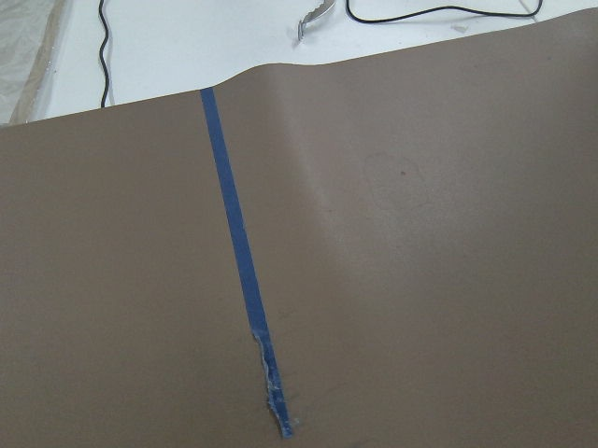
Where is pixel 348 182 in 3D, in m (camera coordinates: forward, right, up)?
(0.303, 0.034, 0.031)

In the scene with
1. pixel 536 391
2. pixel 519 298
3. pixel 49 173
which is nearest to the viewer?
pixel 536 391

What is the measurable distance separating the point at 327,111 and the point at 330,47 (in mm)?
221

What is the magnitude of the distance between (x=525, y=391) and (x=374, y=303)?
0.09 meters

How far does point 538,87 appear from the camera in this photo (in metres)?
0.34

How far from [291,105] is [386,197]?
0.10 m

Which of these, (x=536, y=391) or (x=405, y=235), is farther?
(x=405, y=235)

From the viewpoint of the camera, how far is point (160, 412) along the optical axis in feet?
0.78

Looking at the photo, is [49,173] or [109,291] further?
[49,173]

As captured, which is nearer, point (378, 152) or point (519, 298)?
point (519, 298)

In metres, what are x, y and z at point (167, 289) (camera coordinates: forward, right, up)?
(0.269, -0.081, -0.039)

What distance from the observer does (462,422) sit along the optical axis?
0.764 ft

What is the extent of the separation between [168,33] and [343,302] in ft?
1.40

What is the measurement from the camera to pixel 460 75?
1.147 feet

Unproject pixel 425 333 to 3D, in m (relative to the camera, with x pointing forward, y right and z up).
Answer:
(0.255, 0.074, -0.063)

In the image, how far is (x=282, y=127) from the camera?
32.5 cm

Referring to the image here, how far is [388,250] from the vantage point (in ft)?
0.92

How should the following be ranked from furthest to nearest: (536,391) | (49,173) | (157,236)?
1. (49,173)
2. (157,236)
3. (536,391)

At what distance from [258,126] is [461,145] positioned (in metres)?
0.15

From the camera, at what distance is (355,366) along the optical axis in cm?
24.7

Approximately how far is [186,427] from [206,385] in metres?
0.02

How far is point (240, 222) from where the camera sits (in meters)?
0.29

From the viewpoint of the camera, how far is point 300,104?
1.103 feet
